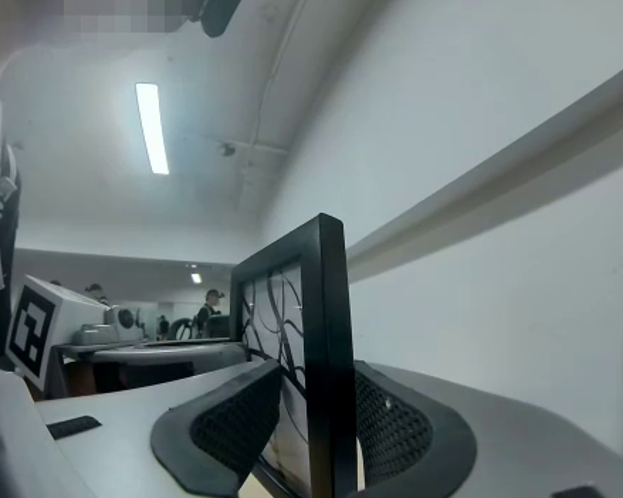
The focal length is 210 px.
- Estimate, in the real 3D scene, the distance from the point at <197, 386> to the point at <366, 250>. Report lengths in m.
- Around 1.30 metres.
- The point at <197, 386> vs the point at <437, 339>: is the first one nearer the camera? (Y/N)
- Y.
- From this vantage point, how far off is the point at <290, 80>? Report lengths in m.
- Around 1.73 metres.
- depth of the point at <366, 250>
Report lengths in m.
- Around 1.31 metres.
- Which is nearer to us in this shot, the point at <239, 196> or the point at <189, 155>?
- The point at <189, 155>.
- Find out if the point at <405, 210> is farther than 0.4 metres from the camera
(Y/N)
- Y.
